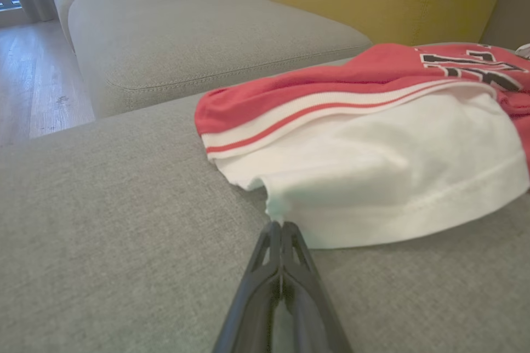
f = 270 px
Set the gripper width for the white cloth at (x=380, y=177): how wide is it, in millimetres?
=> 58 mm.
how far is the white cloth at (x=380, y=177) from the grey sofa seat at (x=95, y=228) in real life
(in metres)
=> 0.124 m.
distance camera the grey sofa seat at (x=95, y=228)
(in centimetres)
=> 11.7 cm.
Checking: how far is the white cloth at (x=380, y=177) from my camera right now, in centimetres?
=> 10.6 cm.
